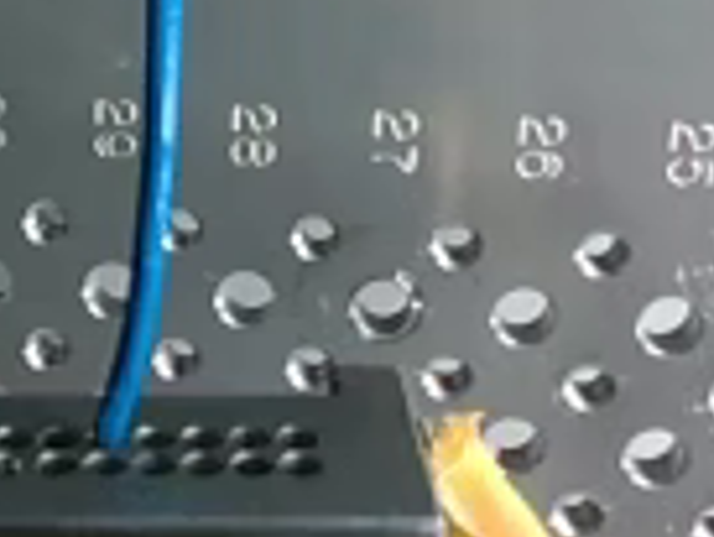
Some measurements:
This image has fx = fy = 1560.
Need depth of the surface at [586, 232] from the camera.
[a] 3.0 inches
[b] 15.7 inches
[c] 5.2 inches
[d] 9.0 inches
d
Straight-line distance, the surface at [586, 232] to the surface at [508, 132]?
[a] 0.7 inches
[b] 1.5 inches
a
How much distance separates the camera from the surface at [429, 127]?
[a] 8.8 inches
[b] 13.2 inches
a
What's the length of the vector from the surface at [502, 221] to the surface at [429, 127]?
0.7 inches.
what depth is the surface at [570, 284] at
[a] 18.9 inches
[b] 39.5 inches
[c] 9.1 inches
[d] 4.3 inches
c
